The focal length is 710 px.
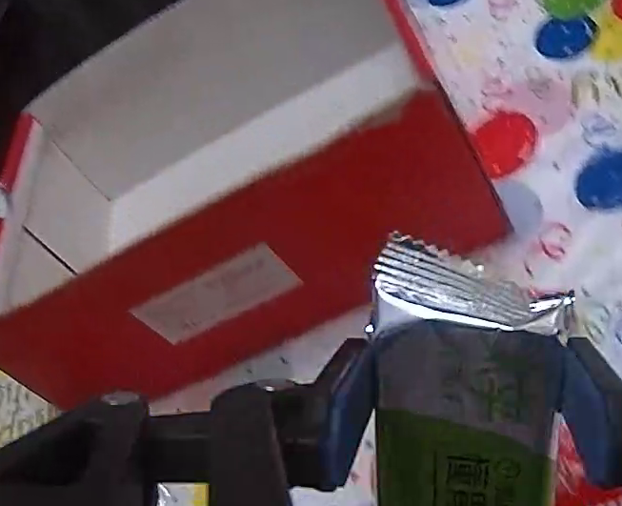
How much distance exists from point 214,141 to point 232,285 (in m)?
0.216

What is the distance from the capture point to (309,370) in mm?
356

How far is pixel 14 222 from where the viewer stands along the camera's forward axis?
1.399ft

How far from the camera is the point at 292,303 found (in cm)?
35.1

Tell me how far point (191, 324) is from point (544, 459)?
0.242m

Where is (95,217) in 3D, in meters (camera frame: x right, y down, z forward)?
(-0.166, -0.024, 0.527)

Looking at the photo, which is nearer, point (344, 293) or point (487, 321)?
point (487, 321)

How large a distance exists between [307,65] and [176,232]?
0.753 feet

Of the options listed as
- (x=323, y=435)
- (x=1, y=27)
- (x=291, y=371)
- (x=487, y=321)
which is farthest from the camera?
(x=1, y=27)

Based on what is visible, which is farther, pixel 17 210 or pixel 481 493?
pixel 17 210

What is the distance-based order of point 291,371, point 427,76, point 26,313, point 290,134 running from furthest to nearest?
point 290,134 → point 291,371 → point 26,313 → point 427,76

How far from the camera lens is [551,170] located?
1.137 ft

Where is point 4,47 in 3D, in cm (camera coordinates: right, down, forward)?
(-182.6, -111.5, 373.2)

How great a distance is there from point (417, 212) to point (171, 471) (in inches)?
9.19

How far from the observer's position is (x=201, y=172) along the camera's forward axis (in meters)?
0.511

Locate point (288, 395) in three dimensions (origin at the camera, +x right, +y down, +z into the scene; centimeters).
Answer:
(-0.4, 2.3, 11.3)

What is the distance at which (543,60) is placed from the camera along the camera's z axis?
39.8 centimetres

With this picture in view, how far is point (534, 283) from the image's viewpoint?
1.030 ft

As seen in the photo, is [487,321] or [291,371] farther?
[291,371]

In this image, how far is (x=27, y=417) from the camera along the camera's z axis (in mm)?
457

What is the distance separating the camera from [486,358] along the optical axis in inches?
5.33

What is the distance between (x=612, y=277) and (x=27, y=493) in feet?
0.908

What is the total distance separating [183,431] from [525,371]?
7.0cm
